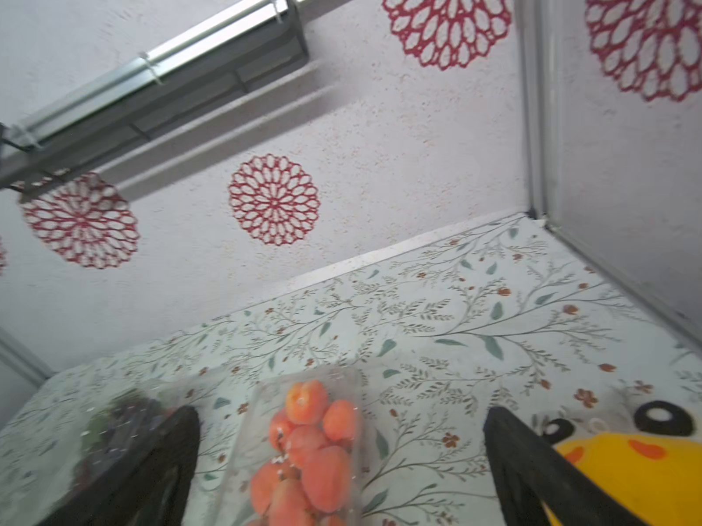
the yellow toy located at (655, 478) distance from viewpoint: 6.6 inches
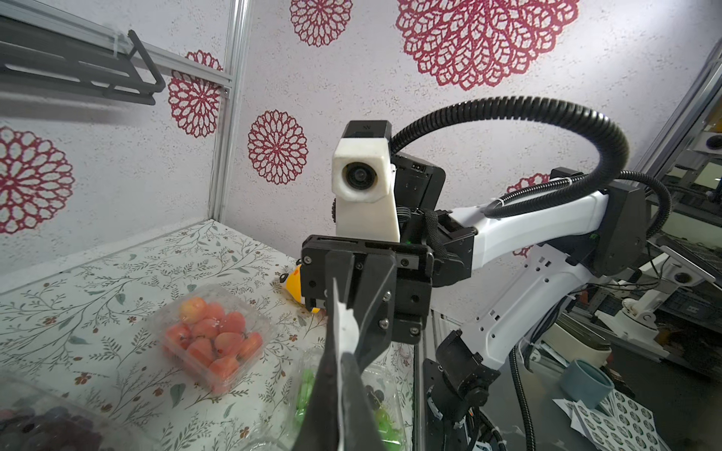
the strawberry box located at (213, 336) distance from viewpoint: 16.1 inches
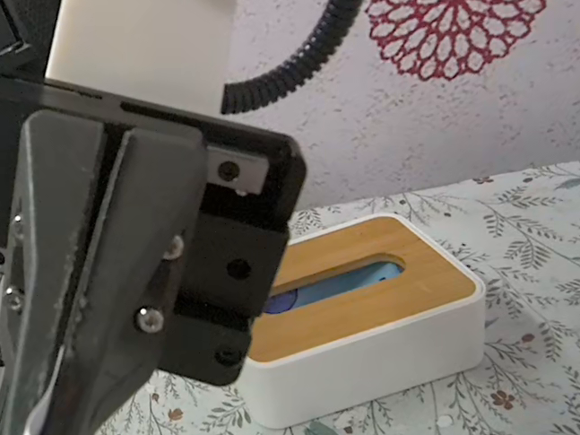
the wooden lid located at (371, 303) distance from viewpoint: 19.7 inches
